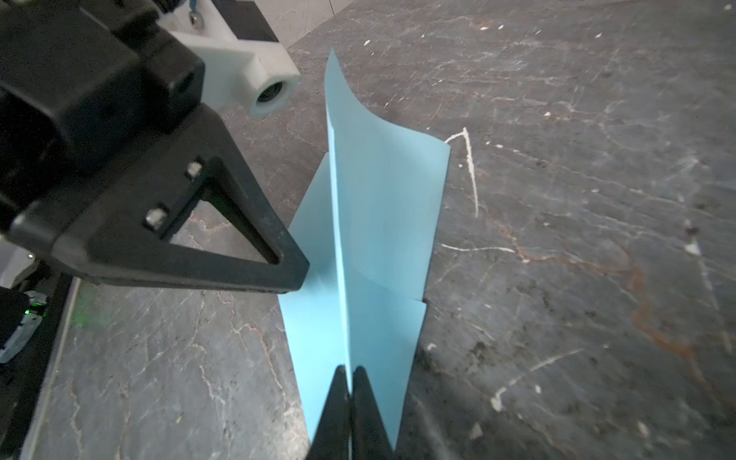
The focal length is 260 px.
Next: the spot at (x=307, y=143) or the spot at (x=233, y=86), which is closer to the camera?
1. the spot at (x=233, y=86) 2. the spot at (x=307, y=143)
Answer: 1
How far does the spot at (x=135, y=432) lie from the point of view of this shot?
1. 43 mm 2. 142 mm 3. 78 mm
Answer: 2
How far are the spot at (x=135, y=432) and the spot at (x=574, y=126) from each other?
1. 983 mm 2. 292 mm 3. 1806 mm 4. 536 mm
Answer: 2
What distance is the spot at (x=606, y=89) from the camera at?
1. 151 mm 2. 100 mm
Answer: 1
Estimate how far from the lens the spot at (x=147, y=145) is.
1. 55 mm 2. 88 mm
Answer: 2
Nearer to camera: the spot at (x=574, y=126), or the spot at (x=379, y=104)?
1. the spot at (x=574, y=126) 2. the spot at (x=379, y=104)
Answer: 1
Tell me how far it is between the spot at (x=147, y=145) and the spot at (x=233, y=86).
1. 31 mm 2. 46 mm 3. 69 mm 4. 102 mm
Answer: 3
